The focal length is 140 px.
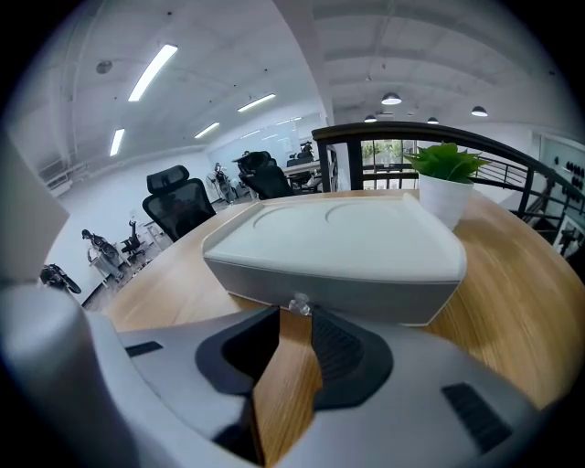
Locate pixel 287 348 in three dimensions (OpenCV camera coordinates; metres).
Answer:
(-0.006, 0.106, 0.111)

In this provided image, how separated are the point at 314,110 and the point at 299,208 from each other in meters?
5.046

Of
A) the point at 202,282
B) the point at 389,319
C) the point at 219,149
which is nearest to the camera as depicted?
the point at 389,319

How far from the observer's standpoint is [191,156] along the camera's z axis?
14.384 feet

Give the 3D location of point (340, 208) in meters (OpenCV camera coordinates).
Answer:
(0.061, -0.038, 0.175)

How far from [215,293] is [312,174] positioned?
11.239 ft

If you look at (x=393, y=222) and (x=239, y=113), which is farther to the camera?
(x=239, y=113)

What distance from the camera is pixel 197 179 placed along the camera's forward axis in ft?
3.359

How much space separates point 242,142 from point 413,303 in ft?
18.791

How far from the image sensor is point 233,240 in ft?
0.534

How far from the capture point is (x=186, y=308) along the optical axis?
169 millimetres

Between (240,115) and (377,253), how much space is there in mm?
5794

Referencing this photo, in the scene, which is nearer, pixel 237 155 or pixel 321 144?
pixel 321 144

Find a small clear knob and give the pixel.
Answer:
(299, 304)

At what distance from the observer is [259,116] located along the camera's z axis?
11.942ft

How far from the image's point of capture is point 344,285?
95mm

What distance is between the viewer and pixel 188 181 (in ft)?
3.148

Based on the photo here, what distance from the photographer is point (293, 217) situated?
0.184 metres
